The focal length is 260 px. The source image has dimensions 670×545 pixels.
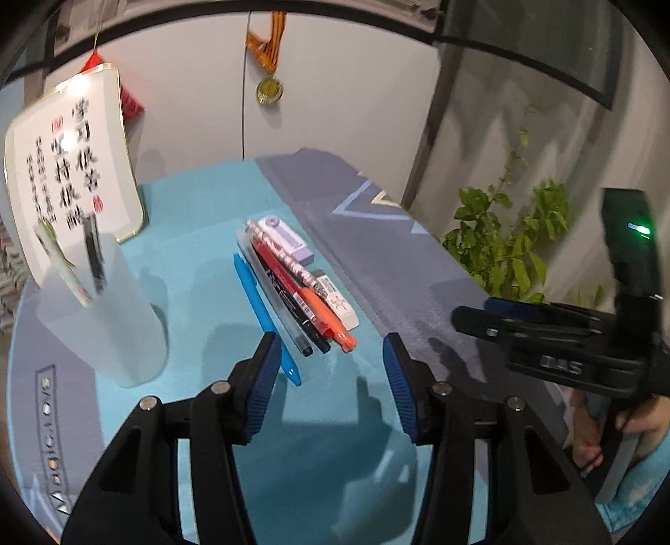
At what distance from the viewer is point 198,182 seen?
33.7 cm

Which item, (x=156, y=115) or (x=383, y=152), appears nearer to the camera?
(x=156, y=115)

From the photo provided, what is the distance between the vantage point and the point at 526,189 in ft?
1.600

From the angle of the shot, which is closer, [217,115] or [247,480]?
[247,480]

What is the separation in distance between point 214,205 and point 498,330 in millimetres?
334

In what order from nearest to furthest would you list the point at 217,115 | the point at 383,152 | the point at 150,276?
the point at 150,276 < the point at 217,115 < the point at 383,152

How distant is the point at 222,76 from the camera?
380 millimetres

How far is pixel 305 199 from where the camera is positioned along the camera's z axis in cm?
33.1

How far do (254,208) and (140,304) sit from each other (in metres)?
0.200

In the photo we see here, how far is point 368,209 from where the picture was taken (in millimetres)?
335

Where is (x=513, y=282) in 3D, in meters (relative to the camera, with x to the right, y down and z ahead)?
(0.434, 0.020, 0.519)

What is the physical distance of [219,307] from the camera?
203mm

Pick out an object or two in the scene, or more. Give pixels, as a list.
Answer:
- framed calligraphy board [73,164]

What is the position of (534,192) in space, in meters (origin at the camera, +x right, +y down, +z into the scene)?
(0.478, -0.196, 0.461)

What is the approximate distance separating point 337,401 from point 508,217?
0.642 metres

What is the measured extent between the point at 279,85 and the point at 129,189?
39.2 centimetres

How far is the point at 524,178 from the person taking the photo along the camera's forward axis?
1.586 feet

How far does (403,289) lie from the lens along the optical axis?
24.7cm
